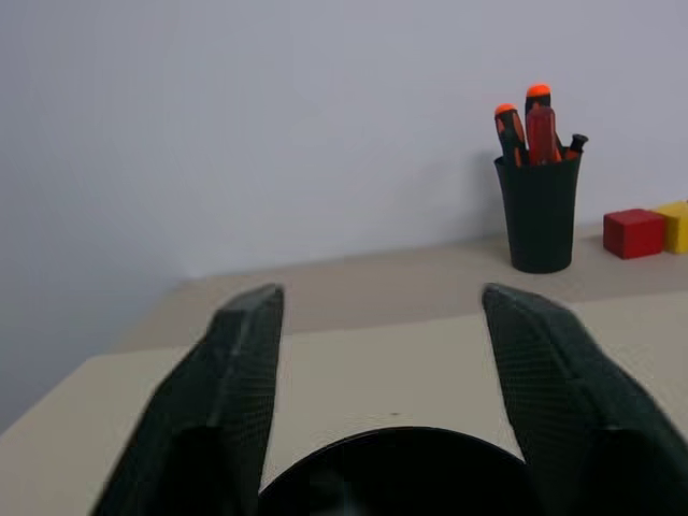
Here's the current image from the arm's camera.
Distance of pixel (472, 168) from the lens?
Roughly 55.3 centimetres.

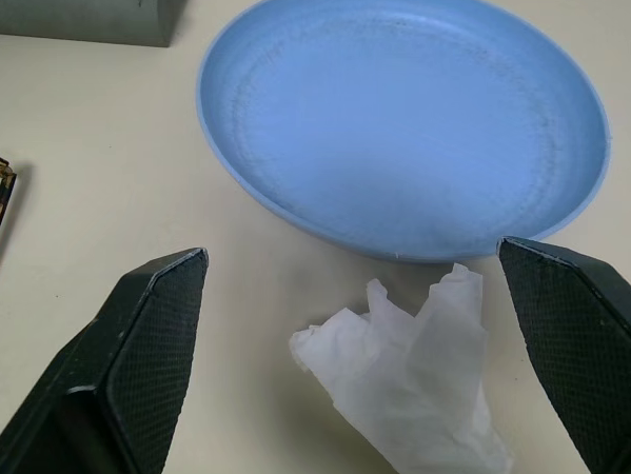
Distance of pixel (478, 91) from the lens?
Roughly 23.4 centimetres.

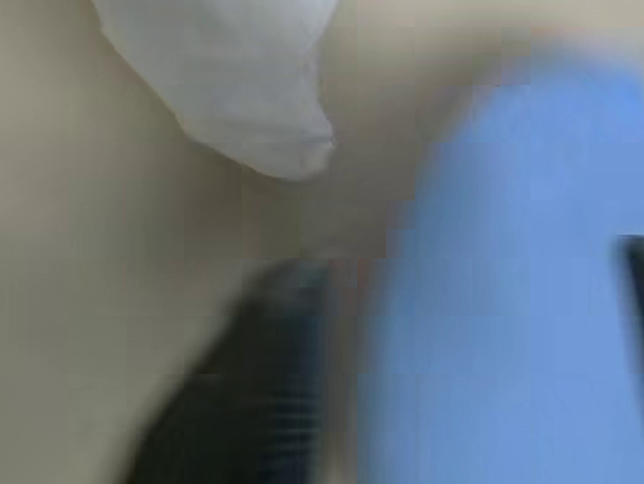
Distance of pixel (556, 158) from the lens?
Roughly 19.0 centimetres.

